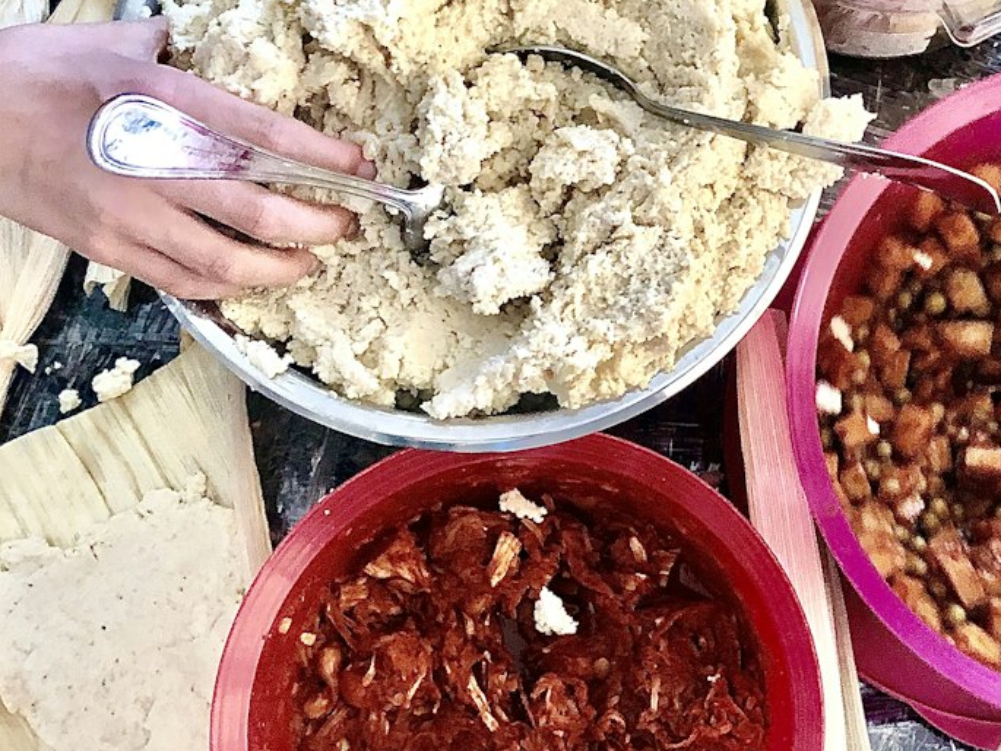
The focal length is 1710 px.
**Relative to the masa dough in metal bowl at column 496, row 129, how far back does the corn husk at column 813, row 593 sit (millimeters)?**
About 143 mm.

**I need to know: is the metal spoon in masa at column 788, row 140 over 1000 mm from the camera?**
No.

**What is the direct line distance between the metal spoon in masa at column 788, row 140 and the masa dough in metal bowl at column 496, row 129 (millimeters)?**
About 109 mm.

